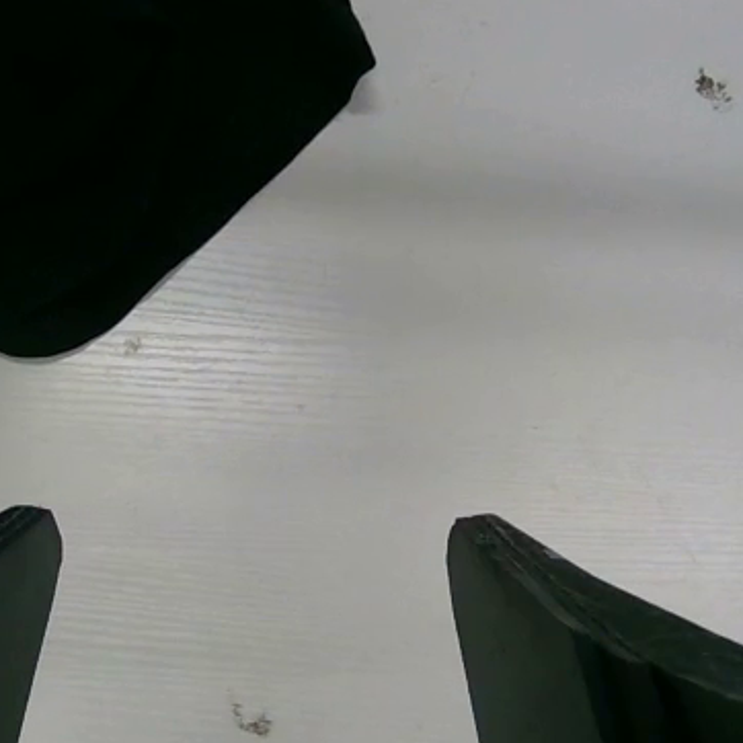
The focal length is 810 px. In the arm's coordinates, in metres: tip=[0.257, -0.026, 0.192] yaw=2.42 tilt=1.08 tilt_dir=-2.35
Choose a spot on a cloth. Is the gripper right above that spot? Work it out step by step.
Cloth: pixel (37, 113)
Where the gripper would land: (225, 561)
Error right in the picture ≈ -0.074 m
Error up in the picture ≈ 0.164 m
Picture right, in the arm's axes = (cos(yaw), sin(yaw)) = (cos(2.42), sin(2.42)) = (-0.751, 0.661)
Picture up, in the arm's axes = (-sin(yaw), cos(yaw)) = (-0.661, -0.751)
Move = error right × picture right + error up × picture up = -0.074 × (-0.751, 0.661) + 0.164 × (-0.661, -0.751) = (-0.053, -0.172) m
Goal = tip + move = (0.257, -0.026) + (-0.053, -0.172) = (0.204, -0.198) m
Length of the move = √((-0.053)² + (-0.172)²) = 0.180 m
Lined up (within 0.02 m)? 0.180 ≥ 0.02, so no
